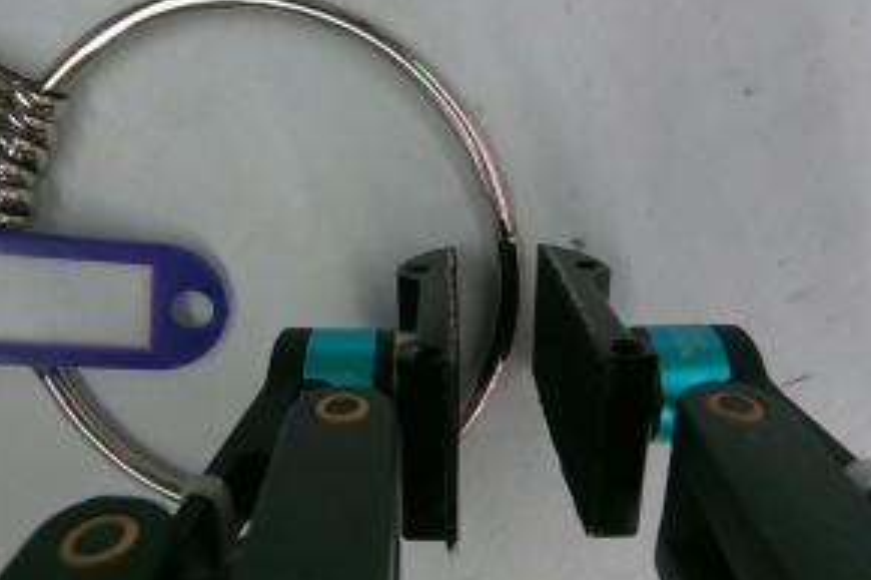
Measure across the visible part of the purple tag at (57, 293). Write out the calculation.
True span ≈ 2.1 cm
Edges: (54, 363), (61, 237)
Span in the image = √((61 − 54)² + (363 − 237)²) = 126 px
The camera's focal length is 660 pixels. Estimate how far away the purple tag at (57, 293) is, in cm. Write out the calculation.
Distance = focal length × true span / span in the image = 660 × 2.1 / 126 = 11.0 cm
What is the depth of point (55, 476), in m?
0.117
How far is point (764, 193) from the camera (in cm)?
10.4
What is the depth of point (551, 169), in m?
0.104
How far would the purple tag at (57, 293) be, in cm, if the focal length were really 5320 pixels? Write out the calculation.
Distance = focal length × true span / span in the image = 5320 × 2.1 / 126 = 88.7 cm
